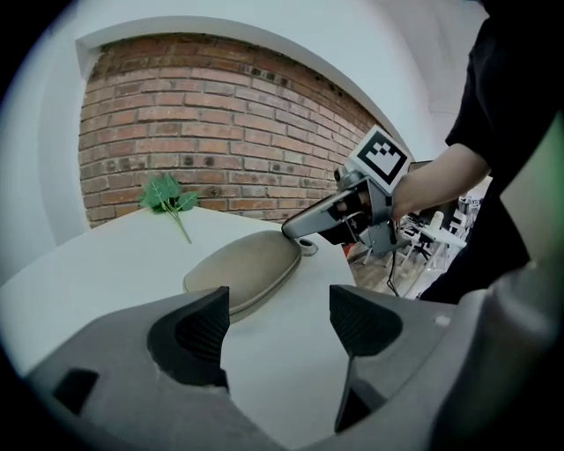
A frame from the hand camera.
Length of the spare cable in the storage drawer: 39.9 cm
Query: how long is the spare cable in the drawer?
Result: The spare cable is 39.9 cm long.
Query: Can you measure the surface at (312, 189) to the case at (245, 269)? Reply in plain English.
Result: They're about 699 mm apart.
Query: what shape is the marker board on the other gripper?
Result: Square
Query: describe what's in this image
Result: A wrist-camera view of a white table with a closed grey-brown case and a leafy green sprig on it, while a person holds a second gripper with a square black-and-white marker against the case, in front of a brick wall.
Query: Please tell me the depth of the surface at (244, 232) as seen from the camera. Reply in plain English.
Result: The depth is 298 mm.
